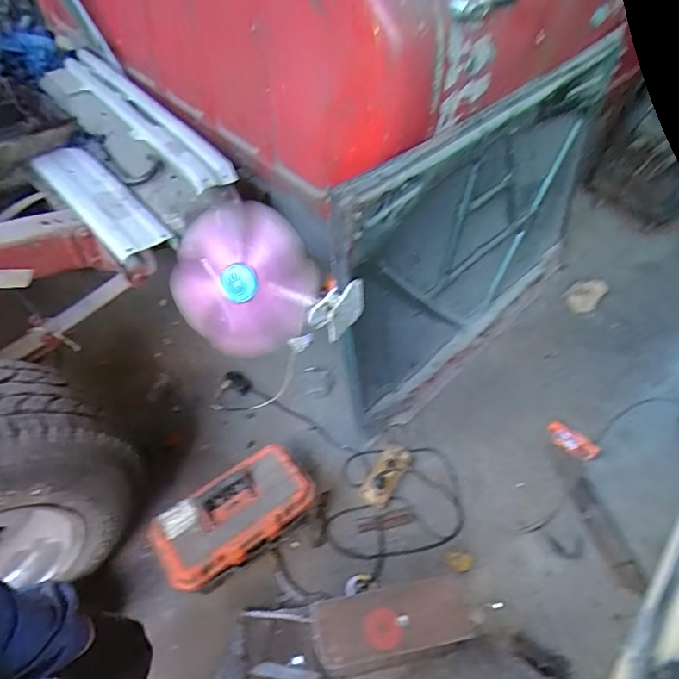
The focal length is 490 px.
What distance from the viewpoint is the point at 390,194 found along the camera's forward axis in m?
1.06

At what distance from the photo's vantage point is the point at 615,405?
67.16 inches

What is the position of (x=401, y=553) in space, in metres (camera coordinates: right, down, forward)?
(0.174, 0.604, 1.368)

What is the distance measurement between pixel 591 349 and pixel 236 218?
1471mm

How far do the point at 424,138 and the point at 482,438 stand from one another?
0.95 metres

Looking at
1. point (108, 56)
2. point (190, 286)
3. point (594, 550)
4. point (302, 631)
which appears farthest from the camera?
point (108, 56)

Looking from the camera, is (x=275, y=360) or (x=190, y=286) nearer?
(x=190, y=286)

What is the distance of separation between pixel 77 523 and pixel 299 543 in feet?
1.89

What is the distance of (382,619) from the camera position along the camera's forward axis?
1.01 meters

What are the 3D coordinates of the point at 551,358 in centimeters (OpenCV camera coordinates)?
(80.2, 7.0, 183.9)

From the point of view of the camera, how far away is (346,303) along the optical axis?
3.561ft

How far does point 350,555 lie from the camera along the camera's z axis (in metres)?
1.38

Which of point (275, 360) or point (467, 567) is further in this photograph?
point (275, 360)

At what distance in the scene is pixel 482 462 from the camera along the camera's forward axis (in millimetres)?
1529

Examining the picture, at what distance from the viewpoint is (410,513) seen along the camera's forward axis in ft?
4.72

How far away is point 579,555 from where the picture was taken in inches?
53.36

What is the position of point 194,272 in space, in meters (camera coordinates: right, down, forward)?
(-0.301, -0.139, 1.007)

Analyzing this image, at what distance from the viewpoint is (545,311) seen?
198.0cm

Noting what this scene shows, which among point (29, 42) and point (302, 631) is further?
point (29, 42)

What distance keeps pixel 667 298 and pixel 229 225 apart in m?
1.93

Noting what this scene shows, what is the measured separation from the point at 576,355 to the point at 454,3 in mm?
1341

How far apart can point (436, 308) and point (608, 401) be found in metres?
0.75

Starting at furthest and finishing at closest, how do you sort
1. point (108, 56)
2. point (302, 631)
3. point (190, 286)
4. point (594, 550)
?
point (108, 56)
point (594, 550)
point (302, 631)
point (190, 286)
